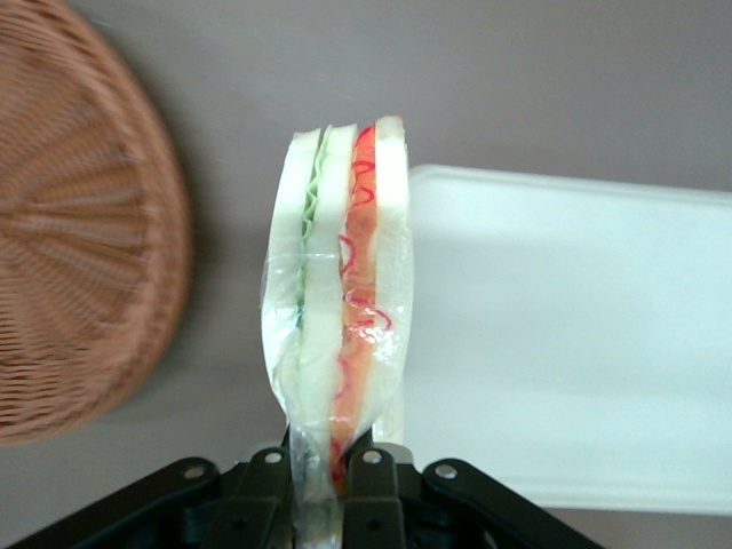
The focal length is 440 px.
depth of point (x=39, y=398) - 0.299 metres
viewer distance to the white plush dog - not found
